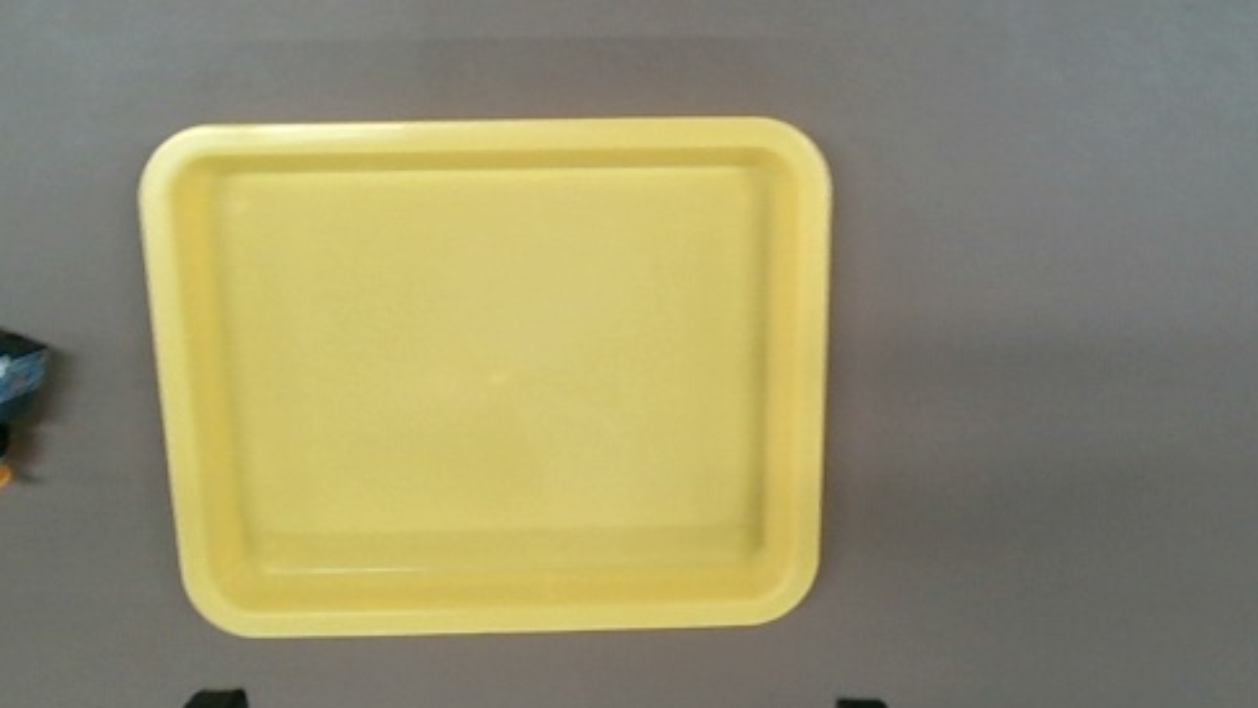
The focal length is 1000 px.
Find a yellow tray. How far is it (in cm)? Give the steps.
Pixel: (494, 370)
Edges: (162, 383), (823, 369)
Apparent size = √((823 - 162)² + (383 - 369)²) = 661 px
True size ≈ 33.3 cm
Depth = focal length × true size / apparent size = 1000 × 33.3 / 661 = 50.4 cm
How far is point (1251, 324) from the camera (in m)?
0.537
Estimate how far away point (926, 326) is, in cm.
53.2
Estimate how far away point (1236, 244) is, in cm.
52.7
